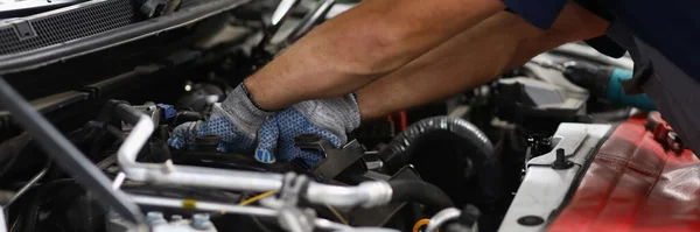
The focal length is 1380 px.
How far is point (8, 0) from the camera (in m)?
1.998
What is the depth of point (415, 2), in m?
2.030
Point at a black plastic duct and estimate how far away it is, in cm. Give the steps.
Pixel: (447, 156)
Opposite edges: (393, 139), (499, 174)
Span in the image = √((499 - 393)² + (174 - 139)²) = 112 px
Physical span ≈ 19.8 cm
Depth = focal length · physical span / span in the image = 1380 · 19.8 / 112 = 244.0 cm
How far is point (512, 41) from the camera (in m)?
2.428
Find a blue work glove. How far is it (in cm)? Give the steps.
Pixel: (306, 122)
Opposite edges: (256, 149), (357, 109)
Span in the image = √((357 - 256)² + (149 - 109)²) = 109 px
Physical span ≈ 16.6 cm
Depth = focal length · physical span / span in the image = 1380 · 16.6 / 109 = 210.2 cm
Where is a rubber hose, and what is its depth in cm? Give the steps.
Pixel: (457, 131)
Opposite edges: (396, 136), (496, 161)
Span in the image = √((496 - 396)² + (161 - 136)²) = 103 px
Physical span ≈ 18.1 cm
Depth = focal length · physical span / span in the image = 1380 · 18.1 / 103 = 242.5 cm
